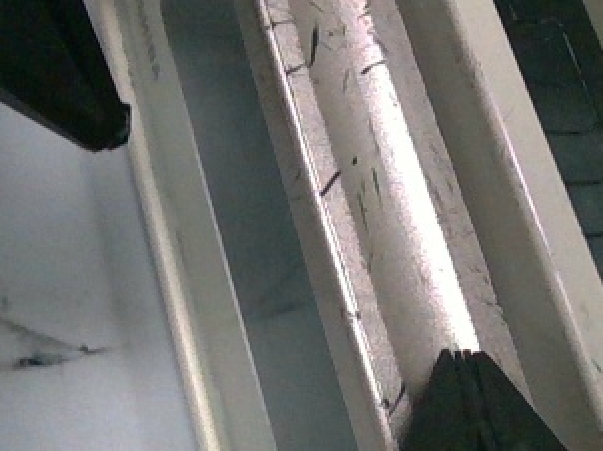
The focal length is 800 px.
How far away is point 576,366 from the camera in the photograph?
0.098 metres

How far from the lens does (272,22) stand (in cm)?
10.4

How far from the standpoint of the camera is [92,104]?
13.9cm

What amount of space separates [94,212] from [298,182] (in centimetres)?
16.3

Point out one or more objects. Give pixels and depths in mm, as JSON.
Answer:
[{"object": "scratched handle", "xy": [328, 86], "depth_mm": 103}]

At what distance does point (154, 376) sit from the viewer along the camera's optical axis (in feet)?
0.801

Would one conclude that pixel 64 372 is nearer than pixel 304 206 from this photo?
No

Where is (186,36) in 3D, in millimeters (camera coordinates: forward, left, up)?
(207, 29, 49)

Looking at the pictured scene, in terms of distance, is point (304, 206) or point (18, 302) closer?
point (304, 206)

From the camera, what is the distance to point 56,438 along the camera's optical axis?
22.6 centimetres

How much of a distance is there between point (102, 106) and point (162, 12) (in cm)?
8.4

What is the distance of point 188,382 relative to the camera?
223 millimetres

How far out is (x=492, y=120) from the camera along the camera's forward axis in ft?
0.342

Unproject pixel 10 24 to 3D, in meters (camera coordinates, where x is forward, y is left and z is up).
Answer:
(0.119, 0.043, 0.030)

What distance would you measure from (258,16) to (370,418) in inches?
2.07

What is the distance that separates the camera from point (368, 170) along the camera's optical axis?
0.101 meters

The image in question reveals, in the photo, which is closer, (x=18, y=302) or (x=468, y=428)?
(x=468, y=428)
